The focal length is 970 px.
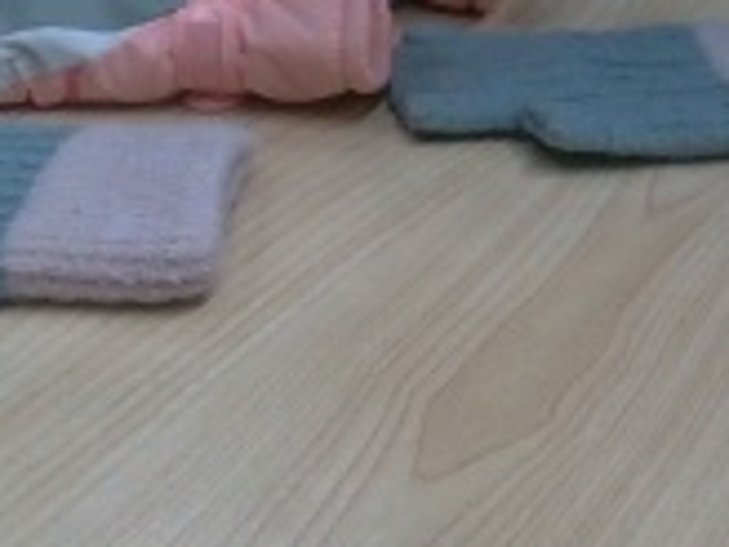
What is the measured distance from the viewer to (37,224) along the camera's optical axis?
23.0 cm

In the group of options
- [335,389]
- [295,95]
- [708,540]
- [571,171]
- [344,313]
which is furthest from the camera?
[295,95]

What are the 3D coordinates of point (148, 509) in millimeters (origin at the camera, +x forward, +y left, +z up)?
(170, 39, -43)

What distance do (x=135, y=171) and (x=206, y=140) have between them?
0.092 ft

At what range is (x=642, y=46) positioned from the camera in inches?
13.69

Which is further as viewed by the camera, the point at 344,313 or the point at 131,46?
the point at 131,46

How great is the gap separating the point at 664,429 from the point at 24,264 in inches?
5.69

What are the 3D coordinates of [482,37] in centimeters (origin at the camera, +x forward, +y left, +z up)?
(36.7, -4.0, 8.3)

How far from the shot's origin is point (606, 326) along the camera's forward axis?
23.0cm

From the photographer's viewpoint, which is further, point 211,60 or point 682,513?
point 211,60

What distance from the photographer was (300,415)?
197mm

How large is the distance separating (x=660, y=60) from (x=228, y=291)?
0.581 ft

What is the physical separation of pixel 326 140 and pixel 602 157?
0.269 feet

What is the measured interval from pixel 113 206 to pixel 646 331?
0.13m

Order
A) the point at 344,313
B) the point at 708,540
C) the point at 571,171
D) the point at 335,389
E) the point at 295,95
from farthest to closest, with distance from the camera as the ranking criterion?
the point at 295,95
the point at 571,171
the point at 344,313
the point at 335,389
the point at 708,540

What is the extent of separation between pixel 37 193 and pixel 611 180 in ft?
0.53

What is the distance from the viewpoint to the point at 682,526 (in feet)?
0.58

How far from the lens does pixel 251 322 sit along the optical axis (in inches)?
8.81

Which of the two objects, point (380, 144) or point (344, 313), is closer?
point (344, 313)

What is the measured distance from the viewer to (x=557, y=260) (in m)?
0.26

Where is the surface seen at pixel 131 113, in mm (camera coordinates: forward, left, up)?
(325, 79, 55)

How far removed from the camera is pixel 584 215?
0.904 feet

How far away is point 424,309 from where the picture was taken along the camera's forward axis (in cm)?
23.2
